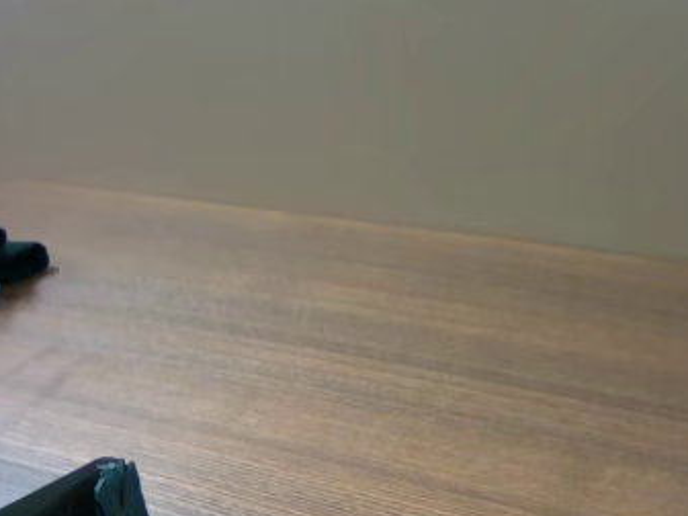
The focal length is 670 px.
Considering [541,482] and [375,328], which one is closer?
[541,482]

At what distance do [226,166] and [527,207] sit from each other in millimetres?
324

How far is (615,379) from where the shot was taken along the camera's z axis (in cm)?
41.3

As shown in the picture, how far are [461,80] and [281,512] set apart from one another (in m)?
0.391

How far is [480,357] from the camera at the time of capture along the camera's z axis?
44.8cm

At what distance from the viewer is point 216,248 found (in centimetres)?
64.1

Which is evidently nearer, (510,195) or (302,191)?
(510,195)

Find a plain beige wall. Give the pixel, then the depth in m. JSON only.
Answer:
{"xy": [514, 50], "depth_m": 0.543}

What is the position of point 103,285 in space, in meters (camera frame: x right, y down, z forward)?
(-0.196, 0.023, 0.586)

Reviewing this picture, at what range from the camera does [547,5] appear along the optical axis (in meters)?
0.515

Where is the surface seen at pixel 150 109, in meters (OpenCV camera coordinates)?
(-0.201, -0.158, 0.739)

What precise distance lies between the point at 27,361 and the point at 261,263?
19.5cm

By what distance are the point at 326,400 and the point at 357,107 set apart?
31.3cm

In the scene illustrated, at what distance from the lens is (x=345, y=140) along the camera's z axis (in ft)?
2.144

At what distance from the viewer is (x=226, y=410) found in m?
0.423

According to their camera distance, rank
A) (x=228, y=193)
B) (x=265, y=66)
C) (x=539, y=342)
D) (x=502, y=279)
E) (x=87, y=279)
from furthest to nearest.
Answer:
(x=228, y=193)
(x=265, y=66)
(x=87, y=279)
(x=502, y=279)
(x=539, y=342)

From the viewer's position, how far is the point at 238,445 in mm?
392

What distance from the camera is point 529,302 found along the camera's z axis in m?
0.509
